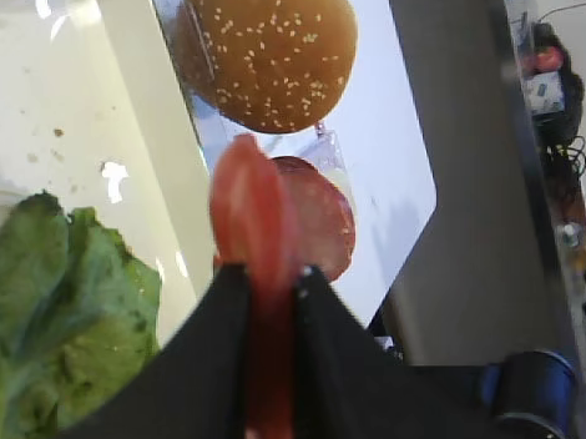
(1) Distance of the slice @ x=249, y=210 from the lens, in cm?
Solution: 11.4 centimeters
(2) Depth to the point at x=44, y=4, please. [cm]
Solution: 24.3 centimeters
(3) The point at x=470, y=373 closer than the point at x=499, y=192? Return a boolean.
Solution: true
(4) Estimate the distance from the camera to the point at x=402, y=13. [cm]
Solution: 137.3 centimeters
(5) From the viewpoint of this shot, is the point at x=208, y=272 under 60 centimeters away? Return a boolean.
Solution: true
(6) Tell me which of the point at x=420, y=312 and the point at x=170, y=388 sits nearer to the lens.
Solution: the point at x=170, y=388
